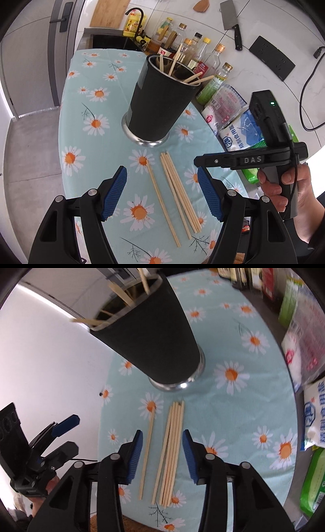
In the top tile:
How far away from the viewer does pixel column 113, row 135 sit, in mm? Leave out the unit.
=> 253
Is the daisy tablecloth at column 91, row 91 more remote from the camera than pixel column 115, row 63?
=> No
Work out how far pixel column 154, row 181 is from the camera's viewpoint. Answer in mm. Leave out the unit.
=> 231
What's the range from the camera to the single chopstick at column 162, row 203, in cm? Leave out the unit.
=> 21.1
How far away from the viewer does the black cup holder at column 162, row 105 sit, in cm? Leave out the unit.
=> 19.4
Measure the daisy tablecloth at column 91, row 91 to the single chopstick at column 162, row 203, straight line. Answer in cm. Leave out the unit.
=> 32.9
